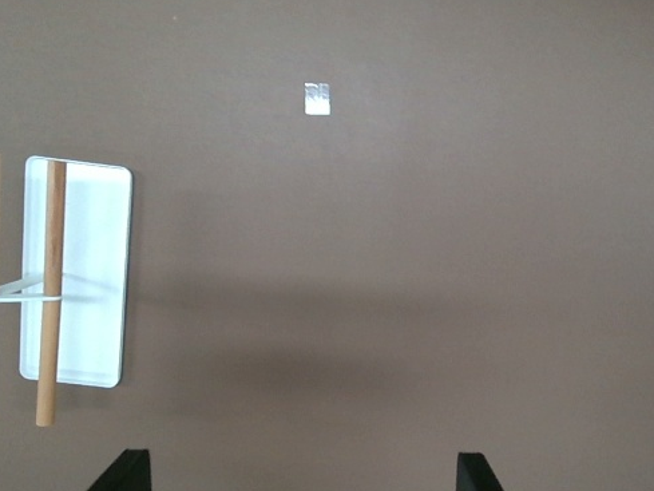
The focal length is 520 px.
Find out if the point at (511,252) is farther than 100 cm from the camera
Format: JSON
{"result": false}
Give me the depth of the point at (35,450). Report lengths in centimeters. Format: JSON
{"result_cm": 57.9}
How far is it from the point at (240,154) over to the point at (581,87), in centimeters? Format: JSON
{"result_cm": 36.4}
Range to the point at (154,270), in centimeters? Format: JSON
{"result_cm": 55.7}
